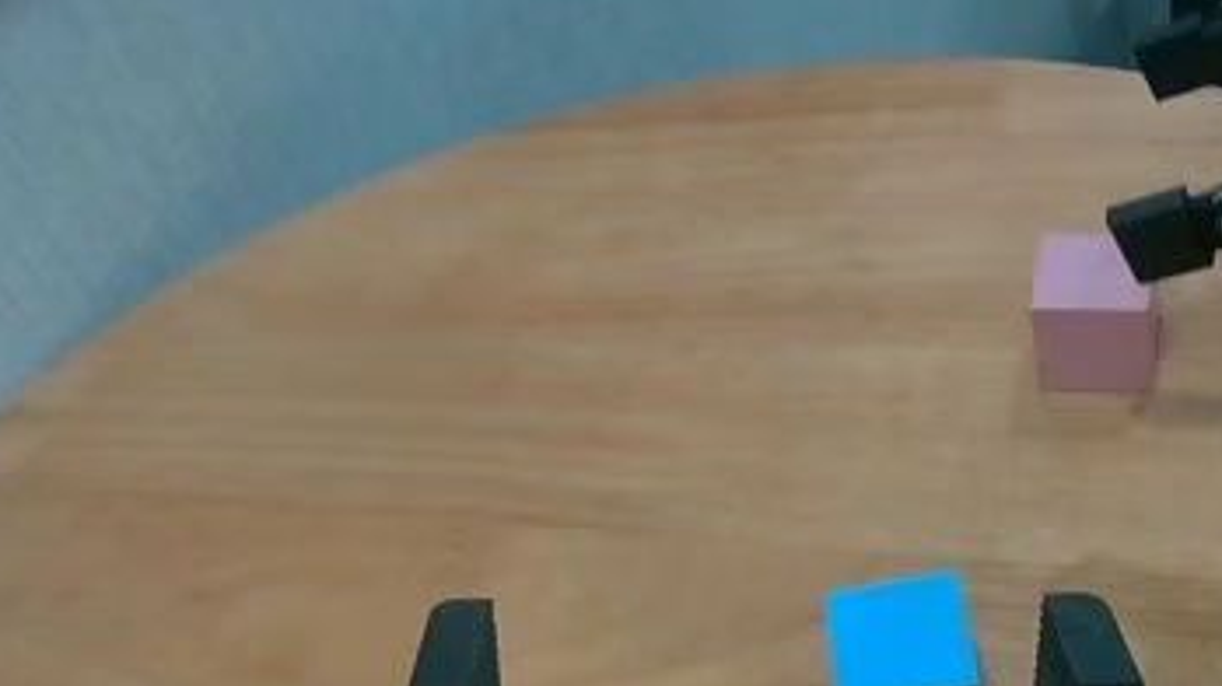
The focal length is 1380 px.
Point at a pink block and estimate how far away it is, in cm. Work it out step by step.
Position in the image: (1097, 334)
Edge pixels: (1094, 236), (1094, 390)
Size in pixels = 390 - 236 = 154 px
Actual size ≈ 4.1 cm
Distance from the camera = focal length · actual size / size in pixels = 1380 · 4.1 / 154 = 36.7 cm
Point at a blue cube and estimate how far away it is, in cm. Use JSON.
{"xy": [901, 642], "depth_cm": 29.0}
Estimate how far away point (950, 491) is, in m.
0.357
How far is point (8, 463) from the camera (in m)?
0.472
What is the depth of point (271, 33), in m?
0.577
